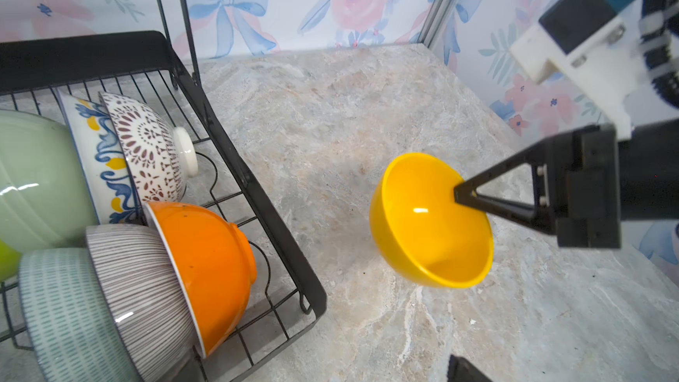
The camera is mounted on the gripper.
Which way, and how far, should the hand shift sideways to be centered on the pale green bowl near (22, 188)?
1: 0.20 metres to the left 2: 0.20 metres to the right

1: 0.20 metres to the left

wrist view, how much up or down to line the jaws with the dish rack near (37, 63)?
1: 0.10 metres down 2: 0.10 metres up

2: 0.10 metres up

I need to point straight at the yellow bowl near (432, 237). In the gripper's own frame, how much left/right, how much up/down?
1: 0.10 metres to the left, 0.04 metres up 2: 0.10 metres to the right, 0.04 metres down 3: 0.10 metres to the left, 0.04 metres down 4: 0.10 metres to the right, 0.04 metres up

2: 0.10 metres to the right, 0.04 metres down

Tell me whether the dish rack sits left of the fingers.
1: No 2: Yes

2: Yes

